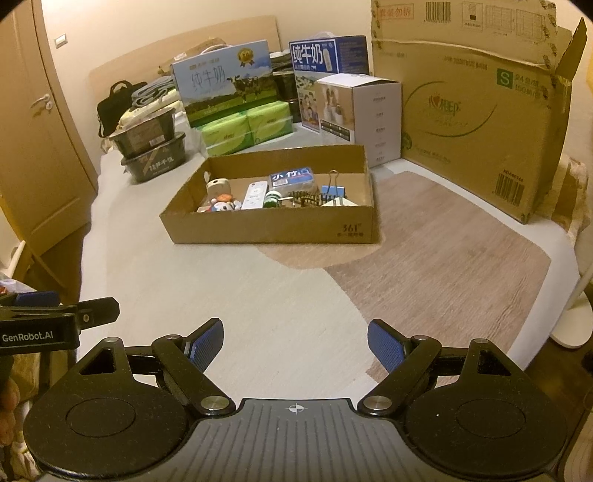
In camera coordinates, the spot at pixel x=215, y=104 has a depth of 64.5 cm.
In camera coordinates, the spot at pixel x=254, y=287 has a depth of 35.9 cm.
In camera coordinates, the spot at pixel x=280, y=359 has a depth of 28.2 cm.
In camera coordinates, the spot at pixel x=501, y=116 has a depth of 30.4 cm.
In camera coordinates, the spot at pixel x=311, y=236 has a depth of 39.1 cm.
